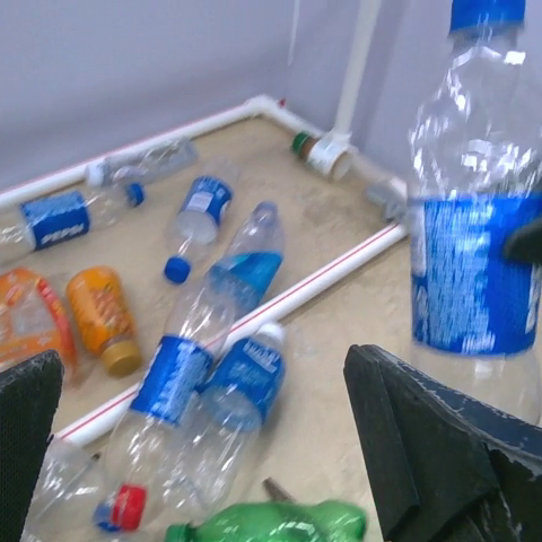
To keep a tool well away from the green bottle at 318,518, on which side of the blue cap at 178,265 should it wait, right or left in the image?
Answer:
left
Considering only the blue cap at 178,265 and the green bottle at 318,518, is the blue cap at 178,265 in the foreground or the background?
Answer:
the background
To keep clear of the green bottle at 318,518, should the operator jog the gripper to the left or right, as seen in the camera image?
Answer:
left
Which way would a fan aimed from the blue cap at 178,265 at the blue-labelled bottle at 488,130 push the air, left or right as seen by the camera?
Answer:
right
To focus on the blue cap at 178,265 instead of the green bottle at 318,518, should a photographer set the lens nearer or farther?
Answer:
farther
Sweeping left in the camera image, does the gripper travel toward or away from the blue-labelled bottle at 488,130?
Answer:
away from
